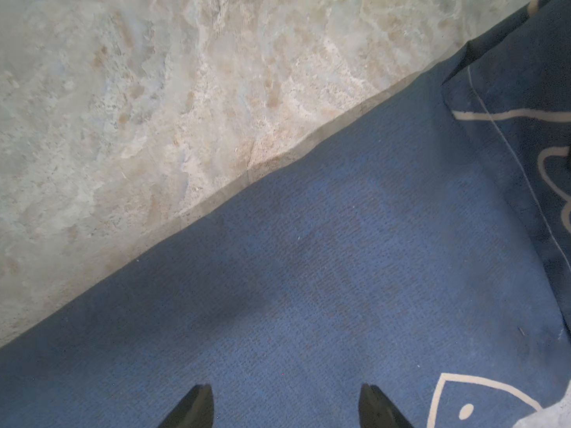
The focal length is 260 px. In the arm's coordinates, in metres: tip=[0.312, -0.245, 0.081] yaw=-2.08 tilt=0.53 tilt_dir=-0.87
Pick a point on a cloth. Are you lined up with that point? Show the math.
Cloth: at (395, 266)
Going straight down, the gripper lands at: (270, 336)
Error right in the picture ≈ 0.075 m
Error up in the picture ≈ 0.037 m
Picture right, in the arm's axes = (cos(yaw), sin(yaw)) = (cos(-2.08), sin(-2.08)) = (-0.487, -0.873)
Picture up, in the arm's axes = (-sin(yaw), cos(yaw)) = (0.873, -0.487)
Move = error right × picture right + error up × picture up = 0.075 × (-0.487, -0.873) + 0.037 × (0.873, -0.487) = (-0.004, -0.083) m
New position = tip + move = (0.312, -0.245) + (-0.004, -0.083) = (0.308, -0.328) m
Length of the move = √((-0.004)² + (-0.083)²) = 0.083 m
Lined up (within 0.02 m)? 0.083 ≥ 0.02, so no
